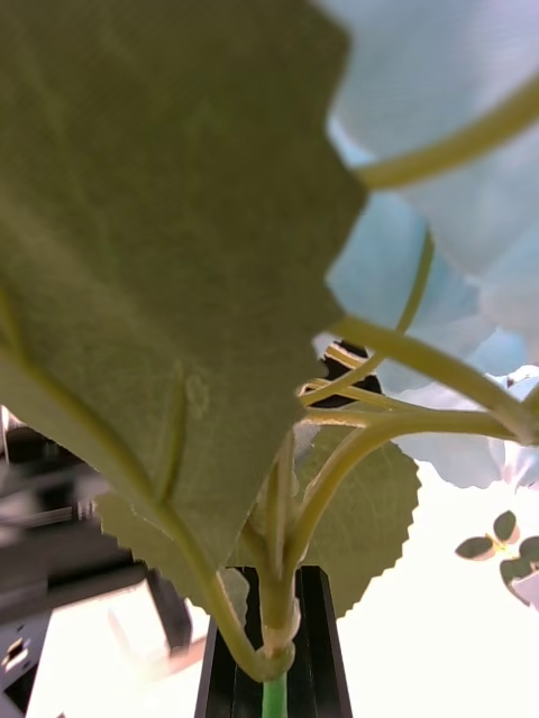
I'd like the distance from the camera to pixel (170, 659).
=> 57.2 cm
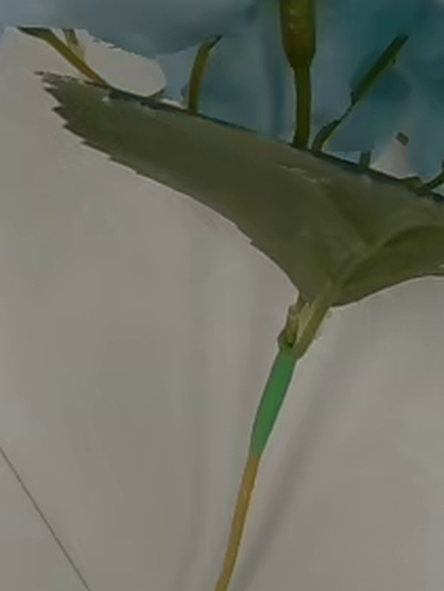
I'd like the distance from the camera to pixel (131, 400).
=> 20.7 cm
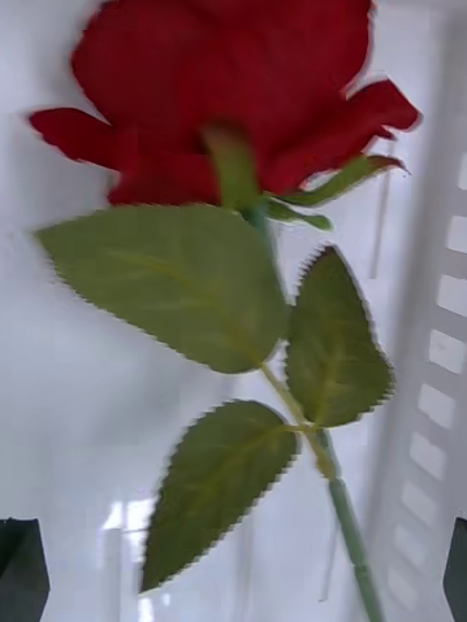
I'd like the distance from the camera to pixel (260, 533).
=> 24.4 cm
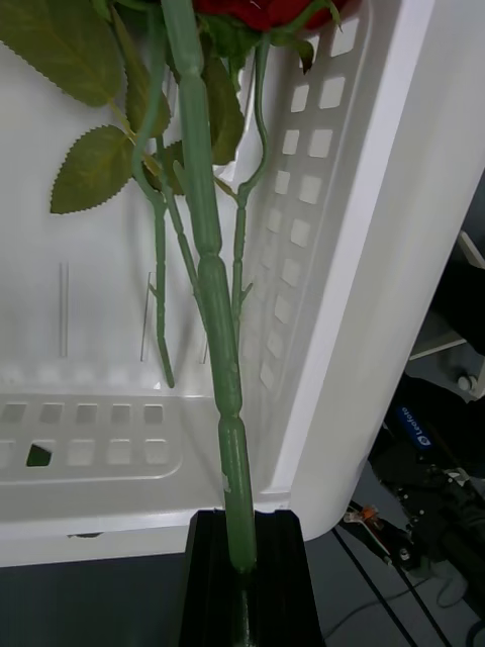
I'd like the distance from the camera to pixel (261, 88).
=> 24.7 cm
